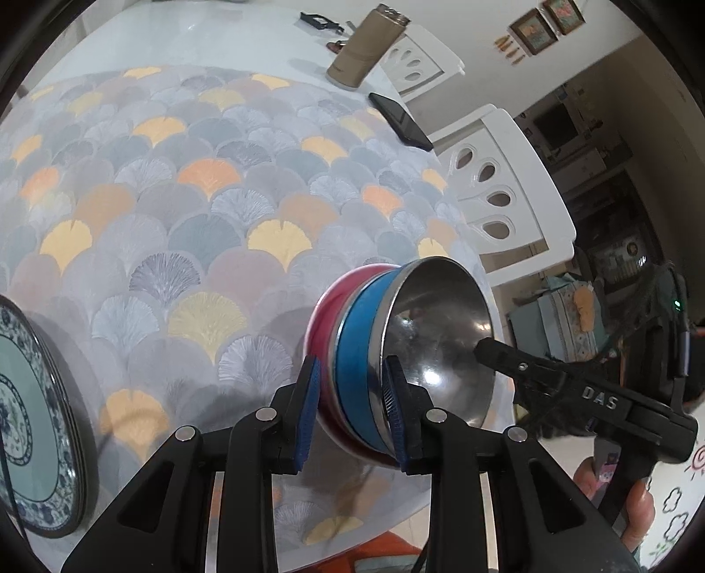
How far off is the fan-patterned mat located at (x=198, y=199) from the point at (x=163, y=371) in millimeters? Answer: 140mm
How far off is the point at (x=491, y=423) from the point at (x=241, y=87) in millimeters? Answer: 548mm
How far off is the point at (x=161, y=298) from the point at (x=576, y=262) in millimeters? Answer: 4544mm
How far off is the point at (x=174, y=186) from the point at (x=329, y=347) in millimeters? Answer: 190mm
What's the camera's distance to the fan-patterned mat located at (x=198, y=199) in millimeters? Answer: 192mm
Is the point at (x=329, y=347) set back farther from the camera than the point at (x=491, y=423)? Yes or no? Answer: No
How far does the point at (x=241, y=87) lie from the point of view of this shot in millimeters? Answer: 253mm
